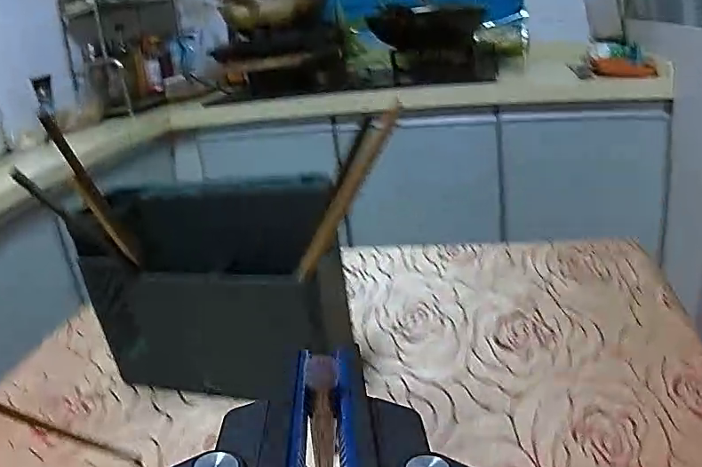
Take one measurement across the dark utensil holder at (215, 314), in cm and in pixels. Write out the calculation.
Physical size ≈ 17.0 cm
Edge pixels: (204, 182), (223, 394)
Apparent size = sqrt((223 - 204)^2 + (394 - 182)^2) = 213 px
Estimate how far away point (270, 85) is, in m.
1.416
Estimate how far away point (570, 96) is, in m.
1.019
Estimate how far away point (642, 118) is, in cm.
98.3
